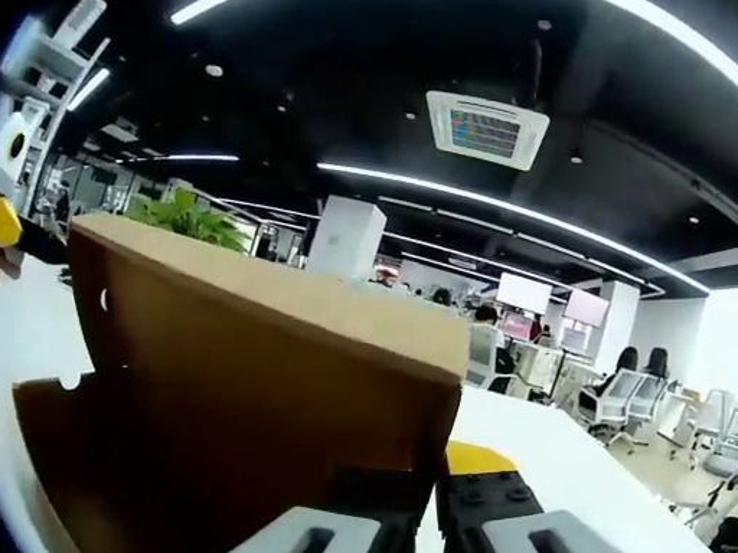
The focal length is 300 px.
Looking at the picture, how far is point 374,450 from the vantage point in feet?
0.310

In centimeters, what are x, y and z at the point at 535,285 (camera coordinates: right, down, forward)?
(181.2, 8.0, 297.4)

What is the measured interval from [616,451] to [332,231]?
5.622m

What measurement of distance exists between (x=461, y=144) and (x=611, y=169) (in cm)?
152.0

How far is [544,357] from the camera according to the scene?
440.0 cm

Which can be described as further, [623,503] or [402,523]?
[623,503]

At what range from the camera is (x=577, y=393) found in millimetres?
2337

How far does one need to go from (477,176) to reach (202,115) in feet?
12.590

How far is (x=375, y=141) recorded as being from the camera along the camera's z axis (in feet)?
10.892

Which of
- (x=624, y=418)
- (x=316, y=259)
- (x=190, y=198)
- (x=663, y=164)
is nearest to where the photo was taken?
(x=190, y=198)

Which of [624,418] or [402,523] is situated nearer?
[402,523]

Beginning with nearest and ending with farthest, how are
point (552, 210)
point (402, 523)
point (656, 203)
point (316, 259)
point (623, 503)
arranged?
point (402, 523) → point (623, 503) → point (656, 203) → point (552, 210) → point (316, 259)

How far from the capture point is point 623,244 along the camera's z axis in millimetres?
3281

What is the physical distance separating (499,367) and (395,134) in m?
2.575

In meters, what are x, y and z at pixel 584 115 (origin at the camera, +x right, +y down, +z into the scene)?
(1.627, -1.356, 1.719)

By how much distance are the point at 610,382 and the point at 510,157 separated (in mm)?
2223

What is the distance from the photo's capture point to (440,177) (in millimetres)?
3698

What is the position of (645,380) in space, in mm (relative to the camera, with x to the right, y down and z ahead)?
(2528, 940, 1816)

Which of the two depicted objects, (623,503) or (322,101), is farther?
(322,101)

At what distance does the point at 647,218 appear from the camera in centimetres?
242.8

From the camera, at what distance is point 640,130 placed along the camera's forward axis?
1464 millimetres

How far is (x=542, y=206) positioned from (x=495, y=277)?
1.874 meters

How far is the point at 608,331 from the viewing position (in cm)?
416.1
